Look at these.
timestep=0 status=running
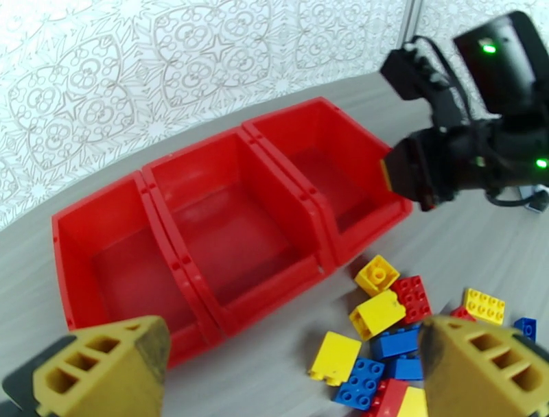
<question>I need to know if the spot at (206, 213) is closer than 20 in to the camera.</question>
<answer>yep</answer>
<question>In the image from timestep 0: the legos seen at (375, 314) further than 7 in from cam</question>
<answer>yep</answer>
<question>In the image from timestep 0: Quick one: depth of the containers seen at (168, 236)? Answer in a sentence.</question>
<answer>In camera coordinates, the containers seen at (168, 236) have a depth of 8.8 in.</answer>
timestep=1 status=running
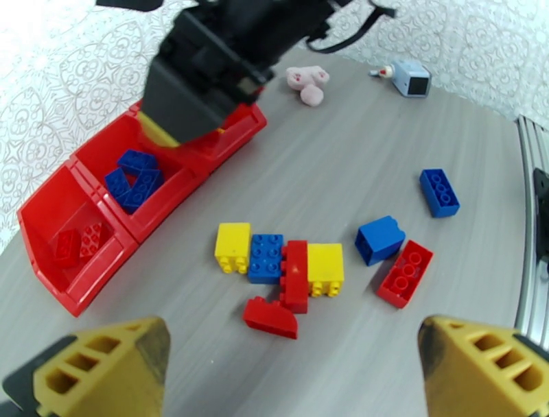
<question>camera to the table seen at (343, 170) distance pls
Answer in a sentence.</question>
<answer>The table seen at (343, 170) is at a depth of 14.6 in.</answer>
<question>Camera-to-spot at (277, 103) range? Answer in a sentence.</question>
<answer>The distance between the lens and the spot at (277, 103) is 19.0 in.</answer>
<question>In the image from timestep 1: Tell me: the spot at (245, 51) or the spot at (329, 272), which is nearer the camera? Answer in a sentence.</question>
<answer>The nearer to the camera, of the spot at (245, 51) and the spot at (329, 272), is the spot at (245, 51).</answer>
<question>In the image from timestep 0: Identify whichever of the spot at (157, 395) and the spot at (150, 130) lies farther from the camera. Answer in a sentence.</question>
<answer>Ranking the spot at (157, 395) and the spot at (150, 130) by depth, the farther comes out as the spot at (150, 130).</answer>
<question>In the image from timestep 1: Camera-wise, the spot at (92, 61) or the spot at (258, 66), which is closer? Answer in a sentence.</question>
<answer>For the spot at (92, 61) versus the spot at (258, 66), closer to the camera is the spot at (258, 66).</answer>
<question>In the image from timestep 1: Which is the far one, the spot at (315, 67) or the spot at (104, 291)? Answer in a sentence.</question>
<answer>Of the two, the spot at (315, 67) and the spot at (104, 291), the farther is the spot at (315, 67).</answer>
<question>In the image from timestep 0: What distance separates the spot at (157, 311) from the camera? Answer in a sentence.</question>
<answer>The photo places the spot at (157, 311) at a depth of 9.8 in.</answer>
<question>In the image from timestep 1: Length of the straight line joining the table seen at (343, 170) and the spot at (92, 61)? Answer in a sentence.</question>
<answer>In the real scene, the table seen at (343, 170) and the spot at (92, 61) are separated by 19.1 in, point to point.</answer>
